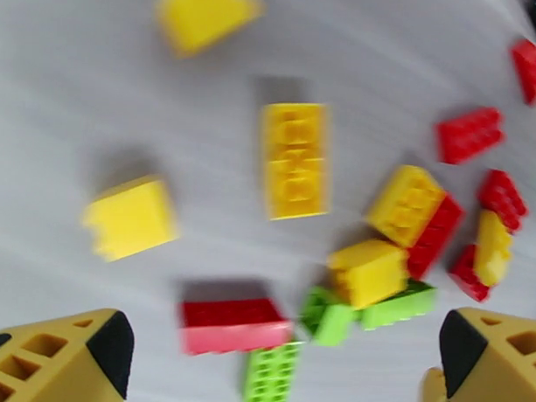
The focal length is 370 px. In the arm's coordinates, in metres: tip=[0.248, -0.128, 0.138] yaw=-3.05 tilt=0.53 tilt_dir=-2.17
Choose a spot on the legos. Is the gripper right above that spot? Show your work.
Legos: pixel (295, 160)
Going straight down, the gripper lands at: (197, 229)
Gap right in the picture ≈ 0.052 m
Gap up in the picture ≈ 0.041 m
Picture right, in the arm's axes = (cos(yaw), sin(yaw)) = (cos(-3.05), sin(-3.05)) = (-0.996, -0.091)
Picture up, in the arm's axes = (-sin(yaw), cos(yaw)) = (0.091, -0.996)
Move = gap right · picture right + gap up · picture up = 0.052 · (-0.996, -0.091) + 0.041 · (0.091, -0.996) = (-0.048, -0.046) m
Target = tip + move = (0.248, -0.128) + (-0.048, -0.046) = (0.200, -0.174) m
Distance to move = √((-0.048)² + (-0.046)²) = 0.066 m
Lined up (within 0.02 m)? 0.066 ≥ 0.02, so no
